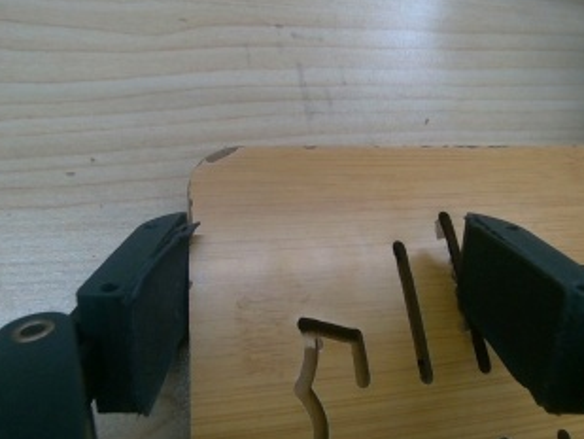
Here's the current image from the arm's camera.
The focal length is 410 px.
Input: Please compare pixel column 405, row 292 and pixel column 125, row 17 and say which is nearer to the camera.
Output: pixel column 405, row 292
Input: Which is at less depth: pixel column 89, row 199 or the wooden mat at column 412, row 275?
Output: the wooden mat at column 412, row 275
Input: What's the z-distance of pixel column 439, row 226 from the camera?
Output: around 97 millimeters
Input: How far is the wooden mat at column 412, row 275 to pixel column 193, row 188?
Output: around 53 millimeters
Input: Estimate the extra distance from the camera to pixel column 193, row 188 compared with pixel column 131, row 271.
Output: around 21 millimeters
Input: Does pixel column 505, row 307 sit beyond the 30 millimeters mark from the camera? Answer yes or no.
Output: yes
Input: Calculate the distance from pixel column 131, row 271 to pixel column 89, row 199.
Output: around 57 millimeters
